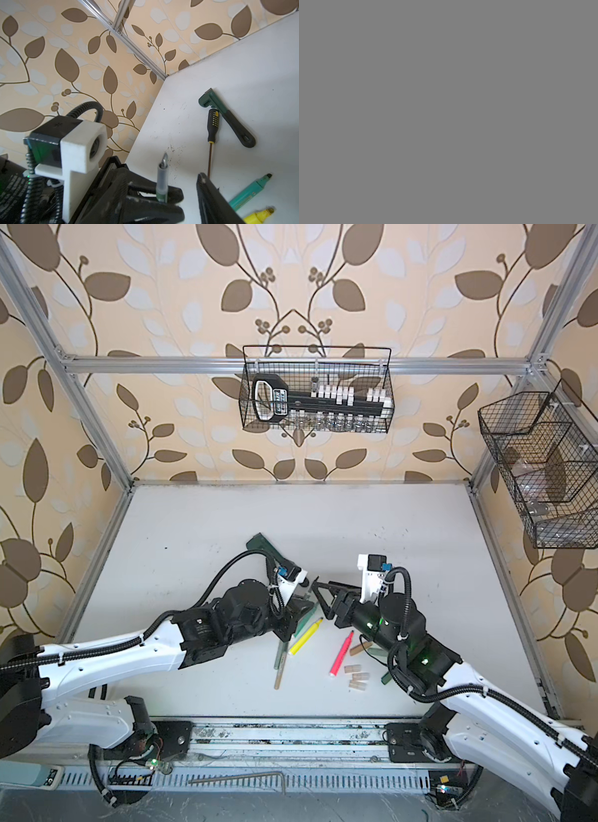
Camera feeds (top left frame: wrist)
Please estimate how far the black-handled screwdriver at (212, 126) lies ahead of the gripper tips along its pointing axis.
8.5 in ahead.

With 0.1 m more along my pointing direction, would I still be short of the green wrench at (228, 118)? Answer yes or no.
Yes.

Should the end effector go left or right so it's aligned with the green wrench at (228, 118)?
Should be right.

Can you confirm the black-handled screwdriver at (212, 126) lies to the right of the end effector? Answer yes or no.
Yes.

